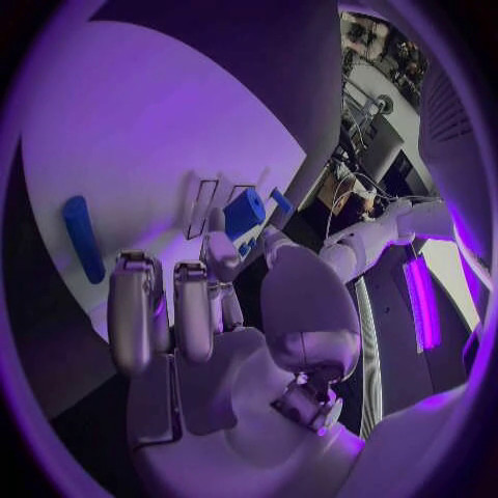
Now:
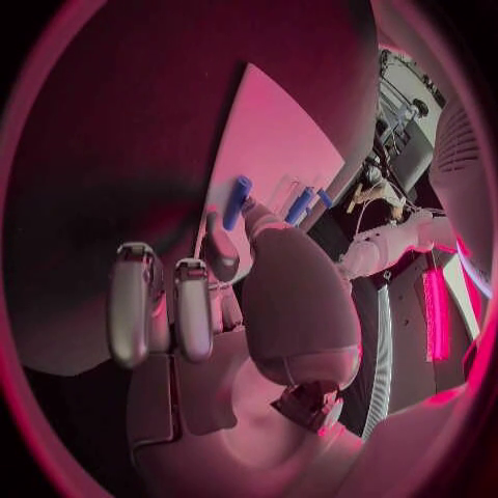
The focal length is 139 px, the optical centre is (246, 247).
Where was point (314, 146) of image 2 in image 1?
[243, 120]
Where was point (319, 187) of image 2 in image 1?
[273, 187]
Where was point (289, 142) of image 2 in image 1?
[173, 111]
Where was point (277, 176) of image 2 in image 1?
[172, 178]
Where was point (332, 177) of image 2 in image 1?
[292, 174]
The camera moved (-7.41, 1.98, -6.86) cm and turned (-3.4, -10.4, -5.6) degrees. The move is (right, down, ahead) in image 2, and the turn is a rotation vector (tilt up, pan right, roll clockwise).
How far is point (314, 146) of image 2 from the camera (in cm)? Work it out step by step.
Same point in image 1: (243, 120)
Lens distortion: too large to triangulate
Depth ≈ 16.7 cm
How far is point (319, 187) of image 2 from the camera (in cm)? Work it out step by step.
Same point in image 1: (273, 187)
Lens distortion: too large to triangulate
Depth ≈ 30.3 cm
